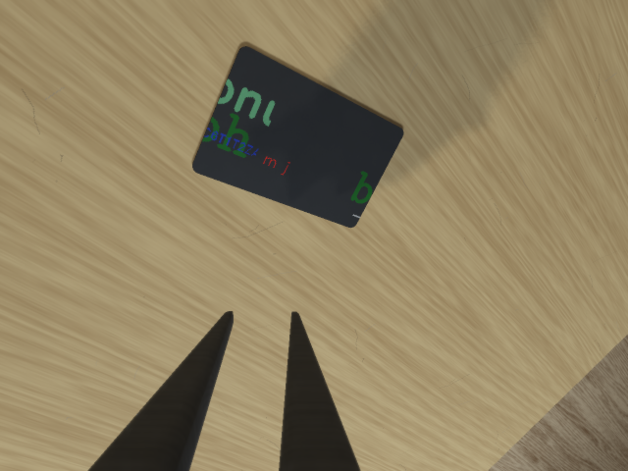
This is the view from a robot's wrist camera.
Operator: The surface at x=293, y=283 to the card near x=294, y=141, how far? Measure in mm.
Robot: That's roughly 73 millimetres.
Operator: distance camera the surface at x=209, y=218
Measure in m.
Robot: 0.201 metres.
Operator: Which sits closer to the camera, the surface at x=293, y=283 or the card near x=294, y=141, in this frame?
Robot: The card near x=294, y=141 is in front.
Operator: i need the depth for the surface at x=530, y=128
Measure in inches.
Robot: Somewhere near 9.7 inches.
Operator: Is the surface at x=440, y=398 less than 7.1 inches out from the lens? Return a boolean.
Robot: False
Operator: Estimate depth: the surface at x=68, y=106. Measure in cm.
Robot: 16.4 centimetres or so.
